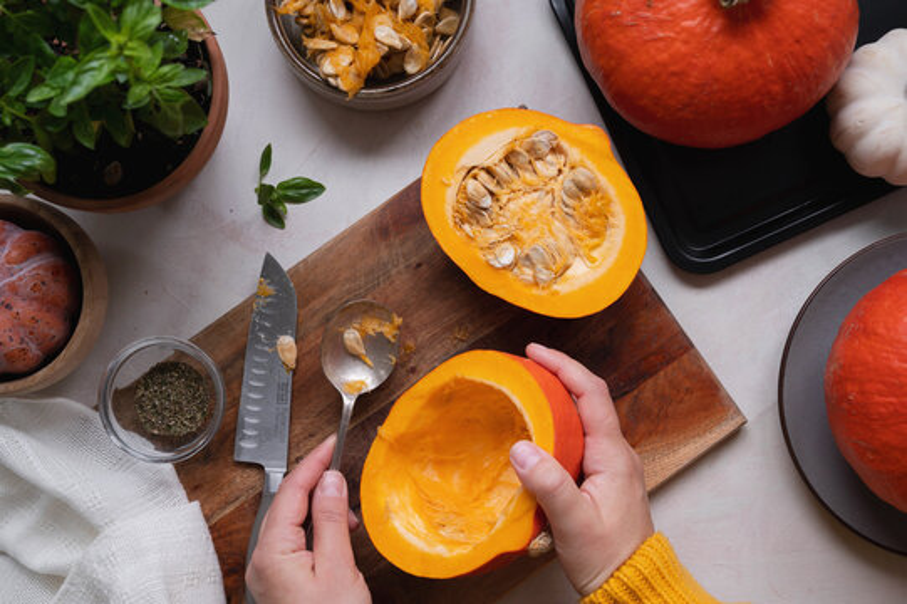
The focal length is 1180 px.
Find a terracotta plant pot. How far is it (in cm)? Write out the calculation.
Pixel: (175, 175)
Edges: (88, 210), (228, 98)
Apparent size = sqrt((228 - 88)^2 + (210 - 98)^2) = 179 px
True size: about 10.6 cm
Depth = focal length * true size / apparent size = 1180 * 10.6 / 179 = 69.9 cm
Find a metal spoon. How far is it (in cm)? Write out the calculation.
Pixel: (354, 364)
Edges: (336, 468), (366, 301)
Apparent size = sqrt((366 - 336)^2 + (468 - 301)^2) = 170 px
True size: about 10.7 cm
Depth = focal length * true size / apparent size = 1180 * 10.7 / 170 = 74.3 cm
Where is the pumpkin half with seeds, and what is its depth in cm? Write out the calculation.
Pixel: (535, 210)
Edges: (438, 141), (632, 279)
Apparent size = sqrt((632 - 438)^2 + (279 - 141)^2) = 238 px
True size: about 14.1 cm
Depth = focal length * true size / apparent size = 1180 * 14.1 / 238 = 69.9 cm
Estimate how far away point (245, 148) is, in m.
0.771
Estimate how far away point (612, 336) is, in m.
0.748
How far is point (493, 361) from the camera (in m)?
0.666
